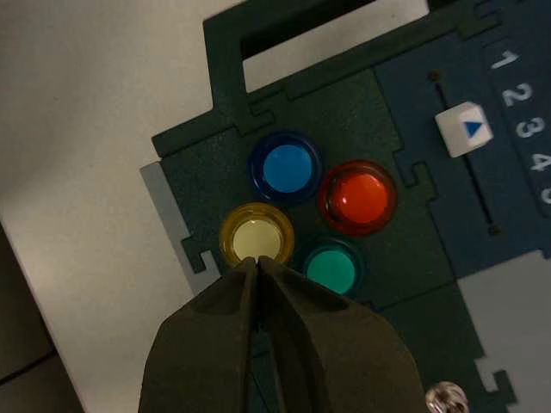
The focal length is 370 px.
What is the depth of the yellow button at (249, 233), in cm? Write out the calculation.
Physical size ≈ 3.2 cm
Edge pixels: (218, 235), (293, 232)
Size in pixels = √((293 - 218)² + (235 - 232)²) = 75 px
Distance = focal length · physical size / size in pixels = 370 · 3.2 / 75 = 15.8 cm
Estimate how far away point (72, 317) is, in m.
0.264
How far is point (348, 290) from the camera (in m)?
0.152
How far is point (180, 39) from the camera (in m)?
0.243
